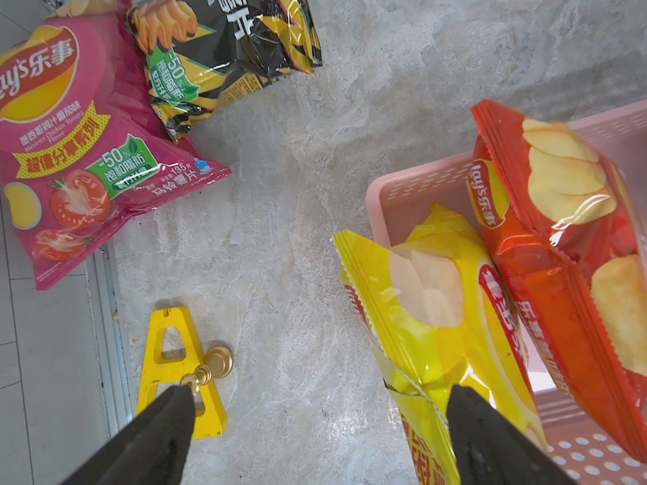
Prompt: does the gripper need to shift right to line up with the black bag seen at (225, 25)
(yes/no)
Response: No

Prompt: In the tool frame, what is the left/right and up/down move toward the magenta bag seen at (66, 132), in centimeters? Digits only. Count left and down as positive.
Response: [+22.7, -2.9]

Prompt: Distance from the end of the fingers to the yellow chips bag seen at (428, 314), please. In centimeters, please. Digits only.
Response: 6.7

Prompt: The magenta bag seen at (66, 132): still ahead of the fingertips after they advance 30 cm in the direction they face? (yes/no)
Response: No

Prompt: Approach-axis distance from fingertips to the black bag seen at (225, 25), please. In centimeters, please. Digits only.
Response: 25.7

